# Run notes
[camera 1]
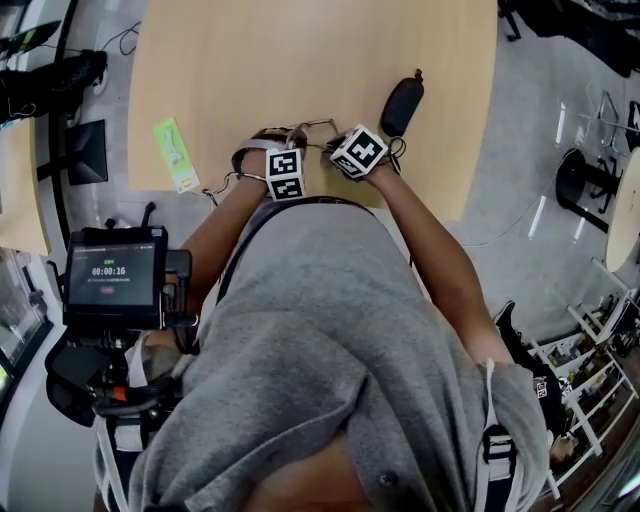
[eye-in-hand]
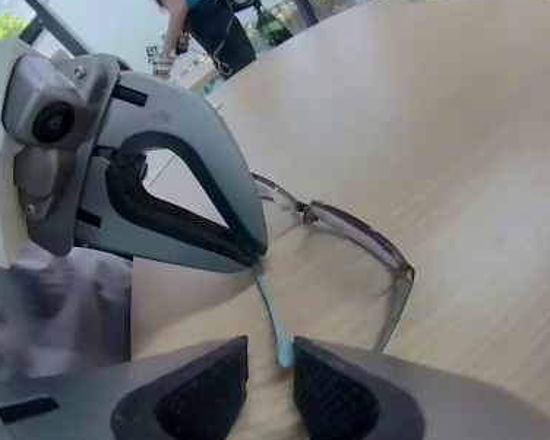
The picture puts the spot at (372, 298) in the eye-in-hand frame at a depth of 4in.
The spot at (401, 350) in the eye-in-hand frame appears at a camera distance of 4in.
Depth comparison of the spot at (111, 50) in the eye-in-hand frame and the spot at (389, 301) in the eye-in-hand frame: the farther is the spot at (111, 50) in the eye-in-hand frame.
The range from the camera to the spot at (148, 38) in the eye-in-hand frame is 50in.
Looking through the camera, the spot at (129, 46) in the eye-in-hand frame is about 49in away.
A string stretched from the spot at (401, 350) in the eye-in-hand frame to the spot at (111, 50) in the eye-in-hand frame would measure 85in.
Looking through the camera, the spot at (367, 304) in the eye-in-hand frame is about 4in away.
